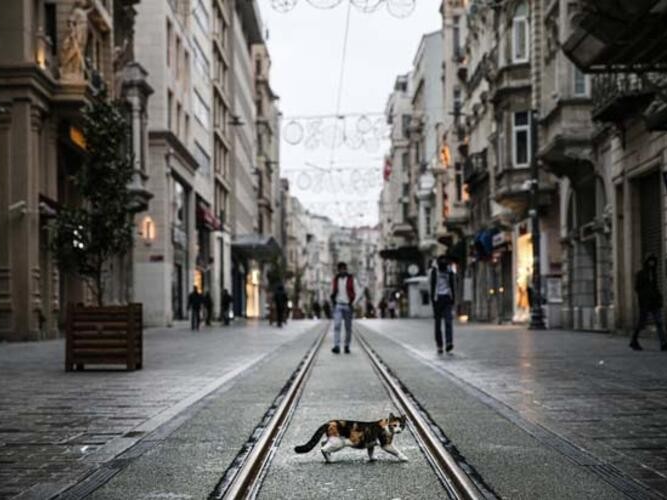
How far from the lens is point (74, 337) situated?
52.0 ft

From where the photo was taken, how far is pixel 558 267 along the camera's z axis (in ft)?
131

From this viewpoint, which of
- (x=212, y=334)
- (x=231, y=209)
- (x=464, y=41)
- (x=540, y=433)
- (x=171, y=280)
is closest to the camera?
(x=540, y=433)

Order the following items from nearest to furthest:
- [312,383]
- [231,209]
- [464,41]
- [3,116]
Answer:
[312,383], [3,116], [464,41], [231,209]

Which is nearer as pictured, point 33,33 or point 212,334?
point 33,33

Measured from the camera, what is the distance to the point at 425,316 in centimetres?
7741

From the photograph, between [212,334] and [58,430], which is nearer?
[58,430]

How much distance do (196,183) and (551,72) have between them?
24.6 m

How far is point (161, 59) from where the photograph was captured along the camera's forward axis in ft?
152

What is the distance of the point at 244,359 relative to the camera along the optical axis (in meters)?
19.3

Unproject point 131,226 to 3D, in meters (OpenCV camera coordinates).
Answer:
(-3.71, -0.43, 21.34)

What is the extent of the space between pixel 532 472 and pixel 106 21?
105 feet

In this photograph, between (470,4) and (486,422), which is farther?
(470,4)

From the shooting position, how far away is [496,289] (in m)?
51.4

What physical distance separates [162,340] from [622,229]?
11782 millimetres

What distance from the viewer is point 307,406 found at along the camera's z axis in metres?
10.4

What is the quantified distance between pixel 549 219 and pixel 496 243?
26.9 feet

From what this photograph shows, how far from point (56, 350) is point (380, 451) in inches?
649

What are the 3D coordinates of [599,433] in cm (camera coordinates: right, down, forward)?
(191, 132, 835)

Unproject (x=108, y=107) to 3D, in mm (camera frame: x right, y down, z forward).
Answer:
(-4047, -2563, 20884)

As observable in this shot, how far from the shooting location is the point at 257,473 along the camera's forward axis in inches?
255

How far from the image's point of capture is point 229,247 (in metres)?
72.9

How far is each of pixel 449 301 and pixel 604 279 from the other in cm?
1344
